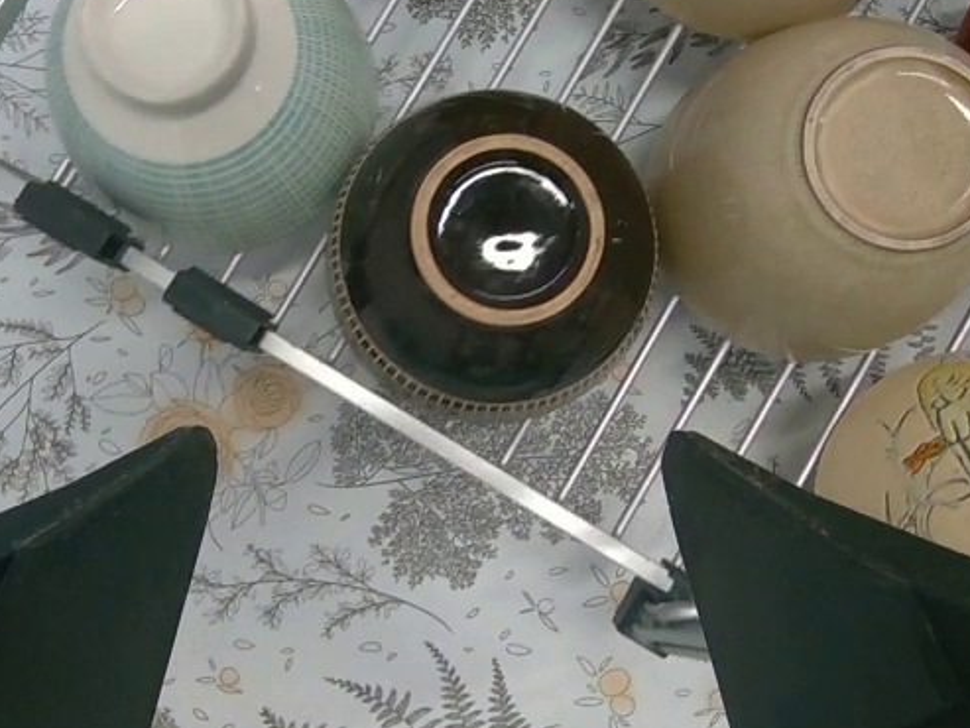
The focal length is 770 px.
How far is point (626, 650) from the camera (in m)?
0.312
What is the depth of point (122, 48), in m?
0.215
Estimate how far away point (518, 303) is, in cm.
21.1
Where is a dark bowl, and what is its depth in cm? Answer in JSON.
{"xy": [492, 241], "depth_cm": 21.1}
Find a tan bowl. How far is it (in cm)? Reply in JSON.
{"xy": [835, 182], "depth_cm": 21.3}
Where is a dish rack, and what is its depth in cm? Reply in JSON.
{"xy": [664, 612], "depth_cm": 24.4}
